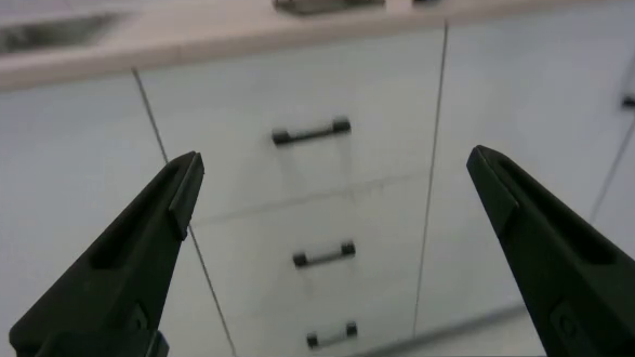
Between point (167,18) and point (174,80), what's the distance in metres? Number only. 0.20
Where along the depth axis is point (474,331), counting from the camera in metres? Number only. 0.90
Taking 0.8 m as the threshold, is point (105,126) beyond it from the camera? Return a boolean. false
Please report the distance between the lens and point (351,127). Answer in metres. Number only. 0.47
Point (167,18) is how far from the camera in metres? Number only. 0.54
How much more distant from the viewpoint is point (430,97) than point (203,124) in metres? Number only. 0.07
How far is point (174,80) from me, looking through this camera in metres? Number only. 0.40
